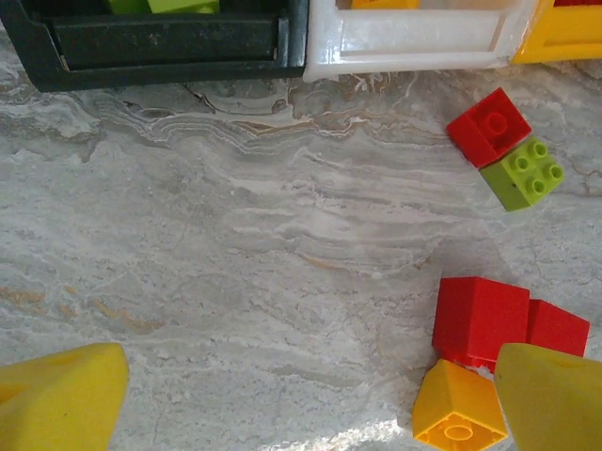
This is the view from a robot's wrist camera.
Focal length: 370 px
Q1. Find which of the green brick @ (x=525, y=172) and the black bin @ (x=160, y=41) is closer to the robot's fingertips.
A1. the black bin

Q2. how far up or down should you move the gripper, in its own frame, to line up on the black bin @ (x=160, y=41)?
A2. 7.5cm up

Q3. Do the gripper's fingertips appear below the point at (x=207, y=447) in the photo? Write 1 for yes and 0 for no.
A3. 0

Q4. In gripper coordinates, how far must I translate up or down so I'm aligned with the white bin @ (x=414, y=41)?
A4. 7.6cm up

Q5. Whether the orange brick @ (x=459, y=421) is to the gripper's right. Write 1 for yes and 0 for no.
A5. 1

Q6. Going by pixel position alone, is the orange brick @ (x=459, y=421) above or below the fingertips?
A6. below

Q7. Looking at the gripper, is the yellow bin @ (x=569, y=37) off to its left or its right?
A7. right

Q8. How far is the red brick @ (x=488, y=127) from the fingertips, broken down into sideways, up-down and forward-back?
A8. 10.0cm to the right, 3.3cm up, 14.3cm forward

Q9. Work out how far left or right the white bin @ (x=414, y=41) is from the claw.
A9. 5.3cm to the right

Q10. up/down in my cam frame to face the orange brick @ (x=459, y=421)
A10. down

